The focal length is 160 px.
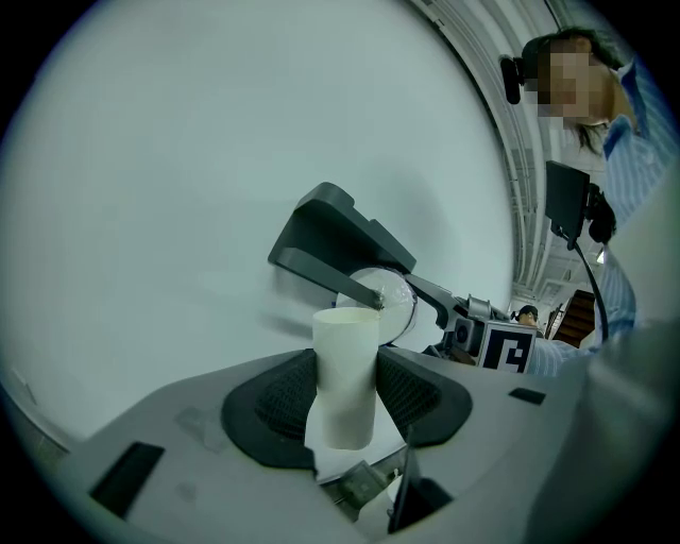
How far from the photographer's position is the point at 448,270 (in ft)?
1.521

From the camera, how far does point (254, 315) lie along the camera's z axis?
0.203 metres

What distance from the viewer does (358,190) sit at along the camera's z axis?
25.1cm

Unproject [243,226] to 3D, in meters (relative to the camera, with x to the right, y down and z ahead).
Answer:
(-0.123, -0.056, 0.178)

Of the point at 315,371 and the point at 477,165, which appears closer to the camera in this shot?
the point at 315,371

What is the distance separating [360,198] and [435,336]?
507 millimetres

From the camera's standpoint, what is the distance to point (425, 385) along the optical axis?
0.051m

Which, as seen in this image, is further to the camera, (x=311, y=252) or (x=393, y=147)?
(x=393, y=147)

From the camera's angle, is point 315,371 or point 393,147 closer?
point 315,371

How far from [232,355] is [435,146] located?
643 mm

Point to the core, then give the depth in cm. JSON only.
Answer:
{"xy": [345, 373], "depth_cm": 8.2}

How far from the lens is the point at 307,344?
0.840ft

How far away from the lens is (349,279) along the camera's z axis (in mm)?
173

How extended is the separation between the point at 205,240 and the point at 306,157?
0.569ft

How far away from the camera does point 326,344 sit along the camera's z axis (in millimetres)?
84

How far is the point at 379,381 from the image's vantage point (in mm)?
87

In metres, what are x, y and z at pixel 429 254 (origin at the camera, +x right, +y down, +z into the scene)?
(0.226, -0.045, 0.388)

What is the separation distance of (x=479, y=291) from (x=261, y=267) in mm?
1017
